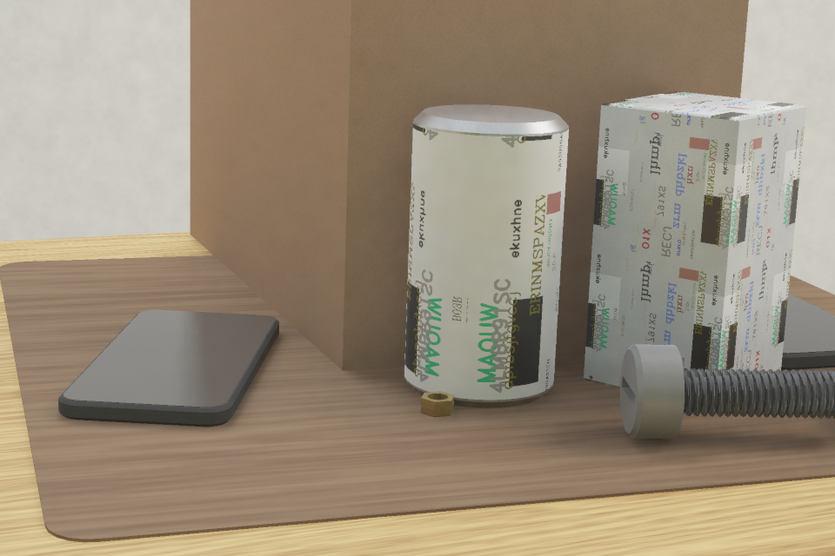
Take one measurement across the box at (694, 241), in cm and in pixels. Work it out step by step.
Physical span ≈ 9.5 cm
Opposite edges: (592, 235), (792, 248)
Span in pixels = √((792 - 592)² + (248 - 235)²) = 200 px
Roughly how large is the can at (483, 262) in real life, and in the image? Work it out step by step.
Physical span ≈ 12.9 cm
Opposite edges: (476, 406), (492, 105)
Span in pixels = √((492 - 476)² + (406 - 105)²) = 301 px
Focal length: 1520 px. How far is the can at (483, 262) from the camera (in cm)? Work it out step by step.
Distance = focal length · physical span / span in pixels = 1520 · 12.9 / 301 = 65.1 cm
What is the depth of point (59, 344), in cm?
71.4
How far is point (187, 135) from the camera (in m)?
4.01
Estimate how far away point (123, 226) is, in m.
4.06
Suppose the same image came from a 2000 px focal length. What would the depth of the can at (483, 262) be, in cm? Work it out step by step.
Distance = focal length · physical span / span in pixels = 2000 · 12.9 / 301 = 85.7 cm
